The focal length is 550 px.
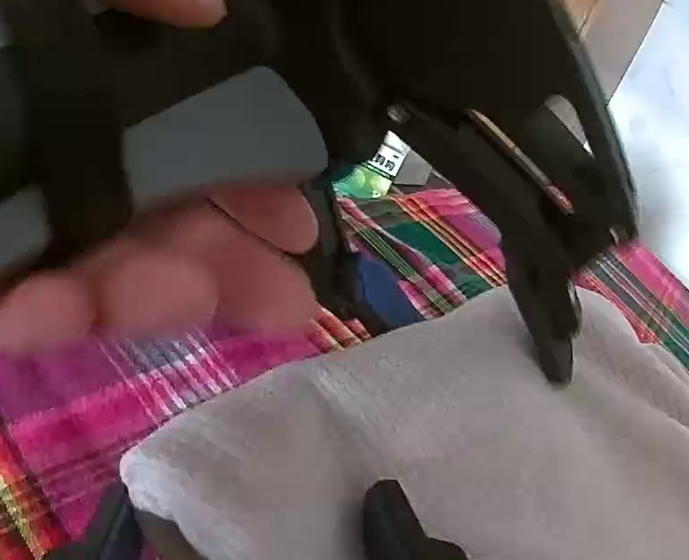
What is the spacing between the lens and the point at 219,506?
4.11 inches

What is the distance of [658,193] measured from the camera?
1323 millimetres

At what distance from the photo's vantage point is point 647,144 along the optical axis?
131.5cm

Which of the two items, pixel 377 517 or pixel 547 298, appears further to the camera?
pixel 547 298

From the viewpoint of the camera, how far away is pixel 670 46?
1204 millimetres

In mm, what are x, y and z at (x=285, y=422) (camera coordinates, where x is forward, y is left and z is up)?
(129, 14, -34)

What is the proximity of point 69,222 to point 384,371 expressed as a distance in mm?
105

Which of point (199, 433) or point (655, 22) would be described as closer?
point (199, 433)

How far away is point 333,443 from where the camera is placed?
12.9 centimetres

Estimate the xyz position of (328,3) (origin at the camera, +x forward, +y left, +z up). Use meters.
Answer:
(0.082, 0.001, 0.045)

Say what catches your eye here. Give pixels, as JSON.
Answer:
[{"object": "beige garment", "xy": [573, 494]}]

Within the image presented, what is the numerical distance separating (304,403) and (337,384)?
0.012 m

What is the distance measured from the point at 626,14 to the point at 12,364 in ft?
4.211

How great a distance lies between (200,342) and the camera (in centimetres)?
18.9

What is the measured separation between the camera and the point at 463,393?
6.17 inches

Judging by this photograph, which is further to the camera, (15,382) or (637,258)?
(637,258)

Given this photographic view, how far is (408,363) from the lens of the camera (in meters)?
0.159

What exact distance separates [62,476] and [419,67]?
132mm
